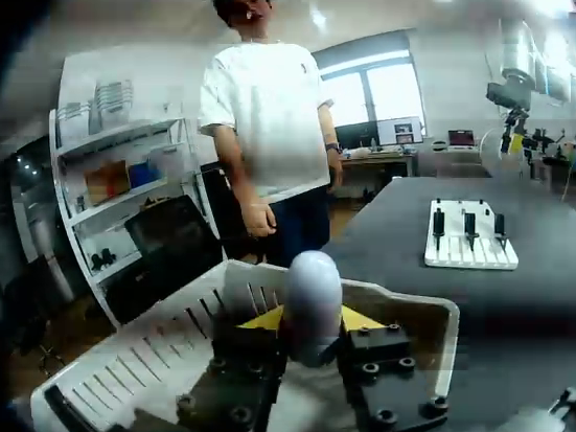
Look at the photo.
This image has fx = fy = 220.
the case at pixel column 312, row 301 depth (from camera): 3 inches
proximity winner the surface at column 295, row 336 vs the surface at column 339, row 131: the surface at column 295, row 336
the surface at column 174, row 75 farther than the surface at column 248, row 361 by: 71 inches
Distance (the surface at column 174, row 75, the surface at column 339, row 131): 87 inches
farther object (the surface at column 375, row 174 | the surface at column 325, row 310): the surface at column 375, row 174
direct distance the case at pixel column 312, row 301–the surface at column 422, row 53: 131 inches
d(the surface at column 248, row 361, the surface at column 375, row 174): 125 inches
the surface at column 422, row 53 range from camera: 75 inches
